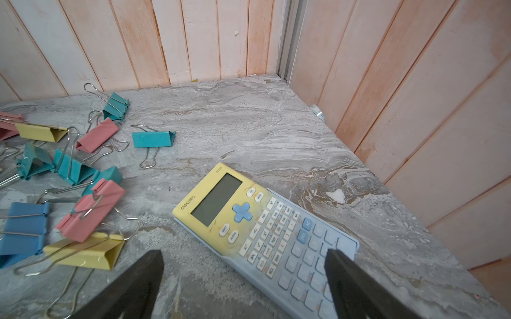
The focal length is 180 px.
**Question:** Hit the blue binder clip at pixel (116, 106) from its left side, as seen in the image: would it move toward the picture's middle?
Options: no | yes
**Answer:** yes

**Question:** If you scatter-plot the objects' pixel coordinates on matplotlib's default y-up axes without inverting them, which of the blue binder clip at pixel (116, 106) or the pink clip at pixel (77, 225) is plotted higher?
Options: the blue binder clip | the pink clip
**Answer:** the pink clip

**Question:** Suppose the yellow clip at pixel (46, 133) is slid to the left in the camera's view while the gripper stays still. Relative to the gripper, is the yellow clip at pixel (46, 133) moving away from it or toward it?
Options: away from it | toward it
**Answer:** away from it

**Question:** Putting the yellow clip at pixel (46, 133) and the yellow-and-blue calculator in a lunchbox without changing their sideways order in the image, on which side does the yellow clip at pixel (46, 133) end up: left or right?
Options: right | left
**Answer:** left

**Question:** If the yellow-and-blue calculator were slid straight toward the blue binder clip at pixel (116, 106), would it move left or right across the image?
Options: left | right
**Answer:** left

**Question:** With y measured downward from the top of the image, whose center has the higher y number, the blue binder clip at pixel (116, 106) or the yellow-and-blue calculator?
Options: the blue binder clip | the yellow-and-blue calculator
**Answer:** the yellow-and-blue calculator

